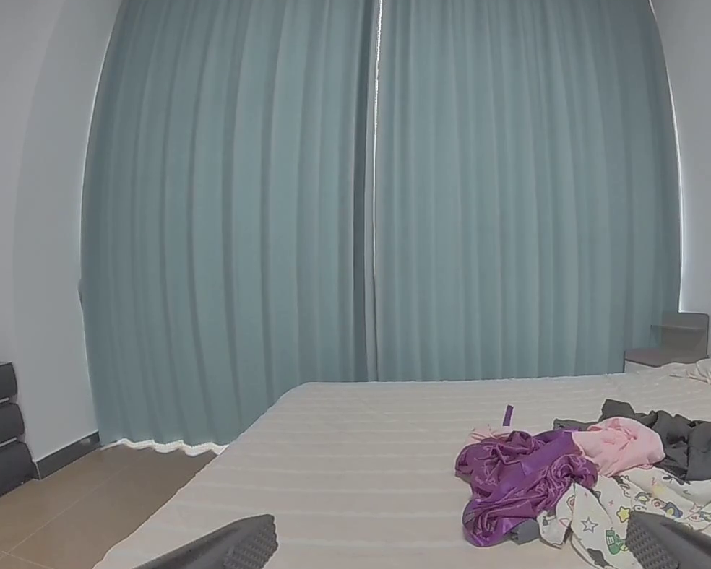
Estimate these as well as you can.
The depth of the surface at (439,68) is 1.77 metres.
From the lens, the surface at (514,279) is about 1.69 metres away.
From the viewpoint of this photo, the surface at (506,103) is 1.72 metres away.
